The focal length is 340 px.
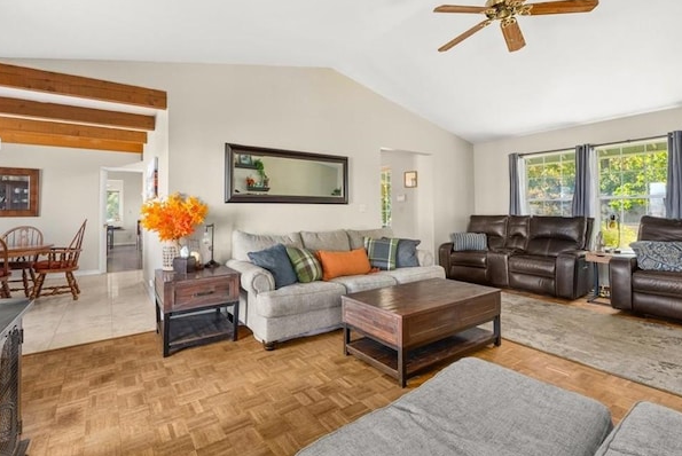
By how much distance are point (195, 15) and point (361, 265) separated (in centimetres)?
265

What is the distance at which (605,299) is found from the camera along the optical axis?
4.24 meters

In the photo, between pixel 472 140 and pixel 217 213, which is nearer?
pixel 217 213

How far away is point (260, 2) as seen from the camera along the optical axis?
8.46 ft

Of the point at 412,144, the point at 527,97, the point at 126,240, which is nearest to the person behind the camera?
the point at 527,97

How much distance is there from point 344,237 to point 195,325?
1847 millimetres

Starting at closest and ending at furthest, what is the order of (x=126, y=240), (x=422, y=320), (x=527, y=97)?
(x=422, y=320)
(x=527, y=97)
(x=126, y=240)

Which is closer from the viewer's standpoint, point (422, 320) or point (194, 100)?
point (422, 320)

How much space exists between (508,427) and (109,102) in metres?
4.04

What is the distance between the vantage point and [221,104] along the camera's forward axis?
11.9 ft

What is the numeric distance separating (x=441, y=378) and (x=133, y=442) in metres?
1.53

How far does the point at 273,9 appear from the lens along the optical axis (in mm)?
2702

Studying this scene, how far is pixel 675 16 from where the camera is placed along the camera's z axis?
2810 millimetres

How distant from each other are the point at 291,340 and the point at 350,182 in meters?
2.36

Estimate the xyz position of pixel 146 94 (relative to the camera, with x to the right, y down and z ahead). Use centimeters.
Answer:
(-190, -130, 334)

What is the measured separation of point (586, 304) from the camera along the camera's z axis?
13.4 feet

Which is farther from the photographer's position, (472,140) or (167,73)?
(472,140)

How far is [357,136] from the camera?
469 cm

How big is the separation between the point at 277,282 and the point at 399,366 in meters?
1.27

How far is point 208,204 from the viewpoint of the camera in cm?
357

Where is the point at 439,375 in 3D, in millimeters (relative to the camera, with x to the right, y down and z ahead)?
(412, 617, 1443)

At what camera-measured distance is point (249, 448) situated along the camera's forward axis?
1650 mm

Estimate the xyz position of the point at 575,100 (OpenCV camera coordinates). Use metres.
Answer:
(2.87, -1.56, 4.24)
